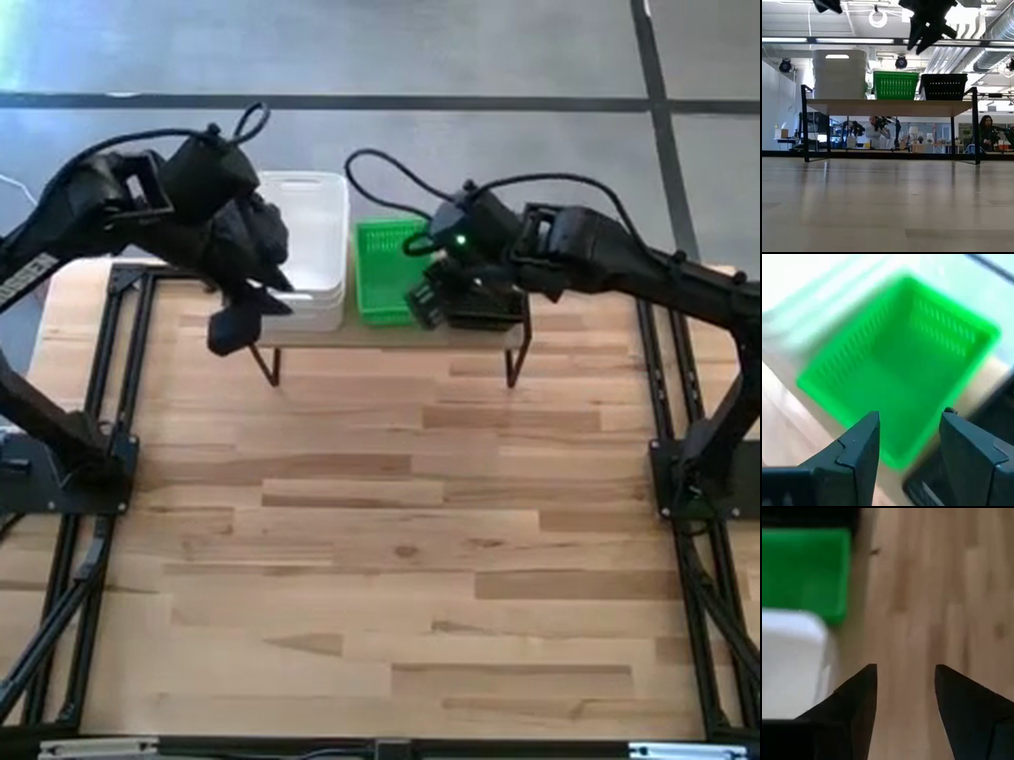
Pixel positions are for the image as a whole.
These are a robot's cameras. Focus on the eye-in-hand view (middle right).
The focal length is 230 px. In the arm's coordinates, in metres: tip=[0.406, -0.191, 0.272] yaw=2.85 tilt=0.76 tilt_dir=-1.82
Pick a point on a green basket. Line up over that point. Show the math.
Green basket: pixel (900, 359)
Spot straight below the gripper: (907, 441)
Offset right in the picture ≈ -0.004 m
Offset up in the picture ≈ 0.101 m
Picture right, in the arm's axes = (cos(yaw), sin(yaw)) = (cos(2.85), sin(2.85)) = (-0.958, 0.287)
Picture up, in the arm's axes = (-sin(yaw), cos(yaw)) = (-0.287, -0.958)
Move = offset right × picture right + offset up × picture up = -0.004 × (-0.958, 0.287) + 0.101 × (-0.287, -0.958) = (-0.025, -0.098) m
Target = tip + move = (0.406, -0.191) + (-0.025, -0.098) = (0.381, -0.289) m
Length of the move = √((-0.025)² + (-0.098)²) = 0.101 m
Lined up before moving (within 0.02 m)? 0.101 ≥ 0.02, so no
